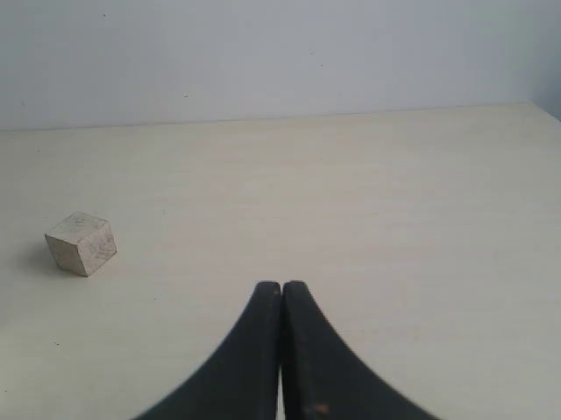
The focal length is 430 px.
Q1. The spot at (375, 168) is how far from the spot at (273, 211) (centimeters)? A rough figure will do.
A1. 16

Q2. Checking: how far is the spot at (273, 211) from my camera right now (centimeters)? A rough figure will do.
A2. 47

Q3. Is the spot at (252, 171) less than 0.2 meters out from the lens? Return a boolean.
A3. False

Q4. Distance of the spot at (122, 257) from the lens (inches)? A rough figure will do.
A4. 16

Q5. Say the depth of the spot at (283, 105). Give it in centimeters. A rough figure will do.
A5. 67

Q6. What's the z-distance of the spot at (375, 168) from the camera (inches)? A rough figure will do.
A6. 21

